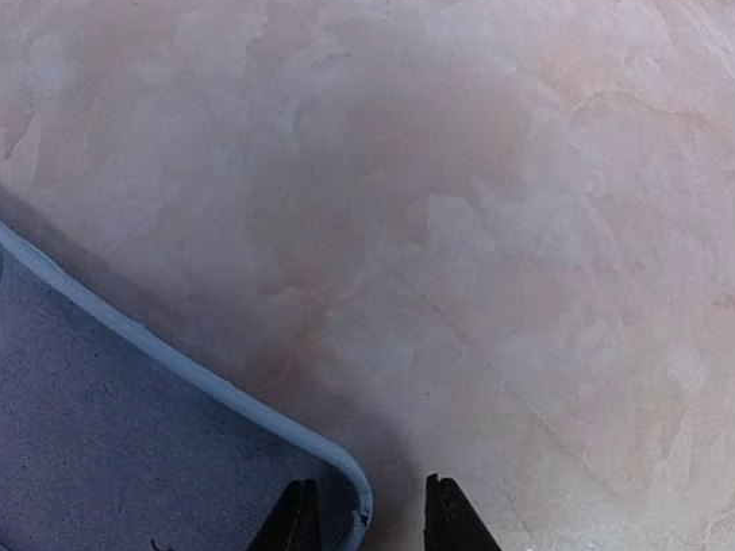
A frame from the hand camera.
depth from camera for point (604, 282)
Spell it out. twelve centimetres
depth from camera for point (368, 87)
Spell it out. twelve centimetres
depth from camera for point (422, 161)
Spell it out. twelve centimetres
depth from camera for point (401, 137)
Spell it out. twelve centimetres
depth from camera for point (501, 50)
Spell it out. thirteen centimetres
depth from camera for point (160, 404)
Spell it out. ten centimetres
Under 5 centimetres from the camera, point (524, 7)? (yes/no) no
